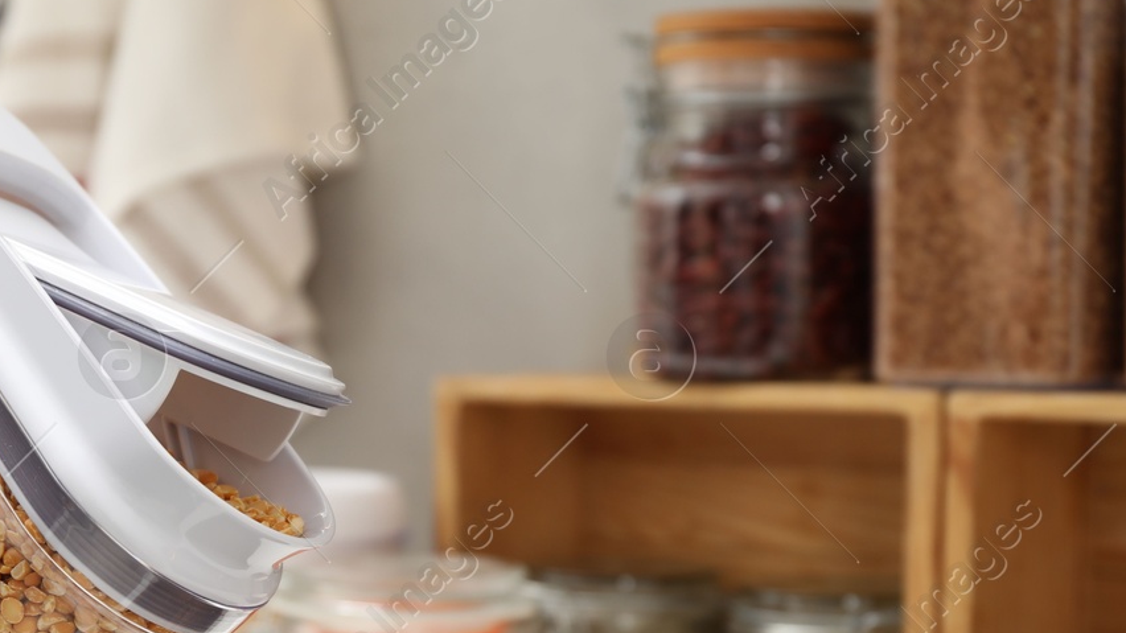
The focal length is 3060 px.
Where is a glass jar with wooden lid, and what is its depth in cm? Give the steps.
Location: (756, 196)
Edge pixels: (747, 378), (760, 11)
Span in pixels = √((760 − 747)² + (378 − 11)²) = 367 px
True span ≈ 13.5 cm
Distance from the camera = focal length × true span ÷ span in pixels = 3060 × 13.5 ÷ 367 = 112.6 cm
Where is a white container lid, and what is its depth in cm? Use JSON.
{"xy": [41, 332], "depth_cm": 74.0}
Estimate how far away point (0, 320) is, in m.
0.744
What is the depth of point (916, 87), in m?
1.052
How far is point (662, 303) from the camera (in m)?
1.140
